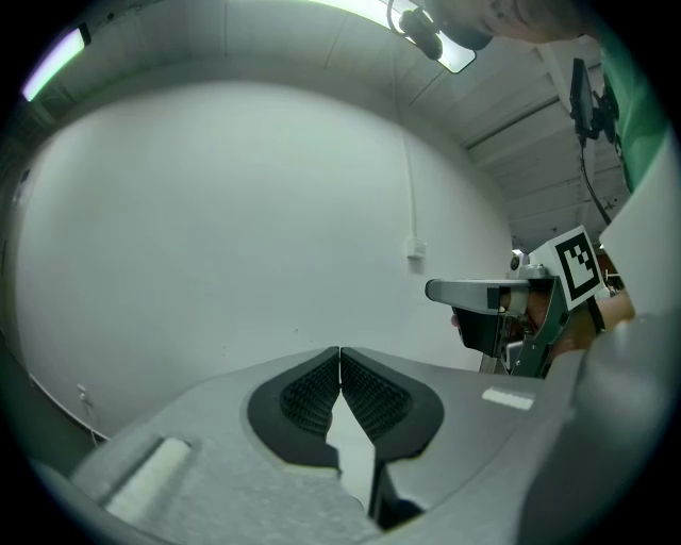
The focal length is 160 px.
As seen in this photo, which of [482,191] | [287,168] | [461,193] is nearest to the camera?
[287,168]

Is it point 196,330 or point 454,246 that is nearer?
point 196,330

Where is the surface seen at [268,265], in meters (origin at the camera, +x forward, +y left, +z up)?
(0.524, 0.250, 0.016)

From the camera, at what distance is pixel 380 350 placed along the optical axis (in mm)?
652

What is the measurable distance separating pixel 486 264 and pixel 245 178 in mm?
1730

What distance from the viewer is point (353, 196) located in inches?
26.20

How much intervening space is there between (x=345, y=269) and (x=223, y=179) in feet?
1.93

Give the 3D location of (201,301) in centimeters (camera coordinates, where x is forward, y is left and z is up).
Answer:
(43.2, 46.7, -10.6)

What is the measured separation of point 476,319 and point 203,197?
0.80 m

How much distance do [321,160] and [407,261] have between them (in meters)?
0.61

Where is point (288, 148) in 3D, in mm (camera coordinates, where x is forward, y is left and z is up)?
(575, 225, 524)

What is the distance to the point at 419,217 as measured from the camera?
0.81 meters

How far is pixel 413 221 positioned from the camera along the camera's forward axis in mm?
782

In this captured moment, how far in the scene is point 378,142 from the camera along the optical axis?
29.81 inches

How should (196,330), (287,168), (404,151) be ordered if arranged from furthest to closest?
(404,151)
(287,168)
(196,330)

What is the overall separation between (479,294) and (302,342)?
0.55 m

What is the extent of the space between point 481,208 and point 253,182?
5.832 feet

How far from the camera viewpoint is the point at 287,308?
536mm

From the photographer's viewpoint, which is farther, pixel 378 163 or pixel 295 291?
pixel 378 163

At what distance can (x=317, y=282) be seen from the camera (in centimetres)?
58.2

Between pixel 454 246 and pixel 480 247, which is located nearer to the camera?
pixel 454 246

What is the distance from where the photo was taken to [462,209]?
3.296 ft

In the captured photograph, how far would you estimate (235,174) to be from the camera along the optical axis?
1.623ft
